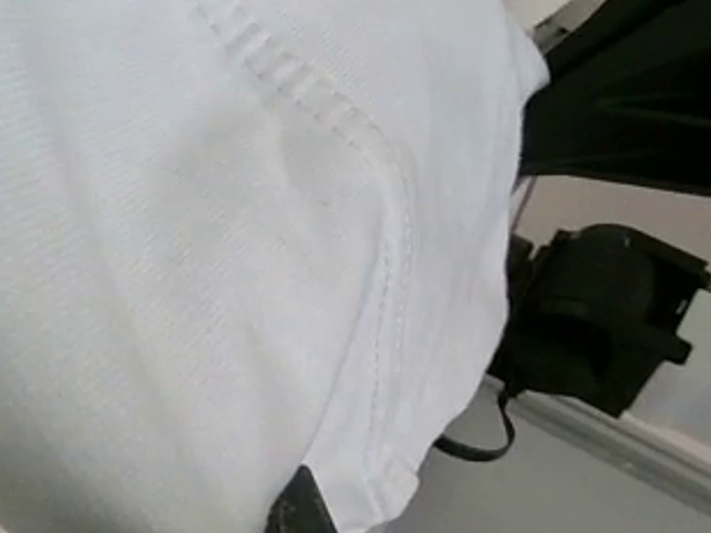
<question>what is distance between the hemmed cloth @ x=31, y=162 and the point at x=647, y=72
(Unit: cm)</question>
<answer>Estimated: 18 cm.</answer>
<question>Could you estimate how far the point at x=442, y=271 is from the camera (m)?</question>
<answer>Estimated at 0.20 m.</answer>
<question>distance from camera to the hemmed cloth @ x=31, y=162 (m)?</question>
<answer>Its depth is about 0.10 m.</answer>
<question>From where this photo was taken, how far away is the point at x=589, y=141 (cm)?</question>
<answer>I'd say 26 cm.</answer>
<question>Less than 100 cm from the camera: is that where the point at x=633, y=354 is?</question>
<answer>Yes.</answer>
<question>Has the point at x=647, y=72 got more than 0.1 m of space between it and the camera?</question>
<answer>Yes.</answer>
